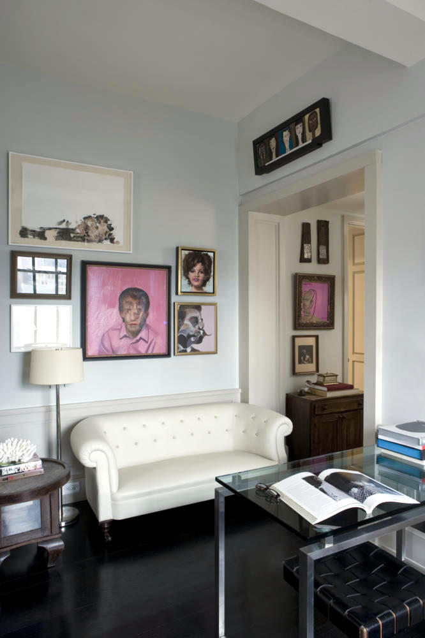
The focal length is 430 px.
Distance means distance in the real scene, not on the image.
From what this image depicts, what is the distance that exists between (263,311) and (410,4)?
2880 millimetres

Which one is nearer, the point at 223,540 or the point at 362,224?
the point at 223,540

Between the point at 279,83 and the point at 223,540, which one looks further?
the point at 279,83

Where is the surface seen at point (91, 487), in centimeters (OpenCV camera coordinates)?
(-95, 133, 337)

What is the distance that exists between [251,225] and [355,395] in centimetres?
212

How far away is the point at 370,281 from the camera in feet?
9.92

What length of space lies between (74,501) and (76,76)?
369cm

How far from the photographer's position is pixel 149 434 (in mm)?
3789

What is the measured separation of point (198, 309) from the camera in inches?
171

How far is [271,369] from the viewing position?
4668 millimetres

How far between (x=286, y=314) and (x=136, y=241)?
1.89 metres

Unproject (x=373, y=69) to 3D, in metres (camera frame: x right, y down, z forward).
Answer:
(1.14, -1.76, 3.03)

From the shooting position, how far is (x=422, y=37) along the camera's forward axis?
2.48 meters

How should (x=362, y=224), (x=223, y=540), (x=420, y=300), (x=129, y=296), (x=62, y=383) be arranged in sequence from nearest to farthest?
(x=223, y=540) → (x=420, y=300) → (x=62, y=383) → (x=129, y=296) → (x=362, y=224)

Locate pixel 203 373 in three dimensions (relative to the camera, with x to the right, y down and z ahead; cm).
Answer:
(-9, 56, 441)

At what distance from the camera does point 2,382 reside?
3.49 m

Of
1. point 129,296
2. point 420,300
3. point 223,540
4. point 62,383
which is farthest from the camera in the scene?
point 129,296

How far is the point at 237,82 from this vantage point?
12.5 feet

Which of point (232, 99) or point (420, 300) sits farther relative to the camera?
point (232, 99)

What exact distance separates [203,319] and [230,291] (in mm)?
464

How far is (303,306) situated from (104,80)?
3090 millimetres

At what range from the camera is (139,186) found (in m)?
4.08

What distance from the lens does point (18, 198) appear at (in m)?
3.54
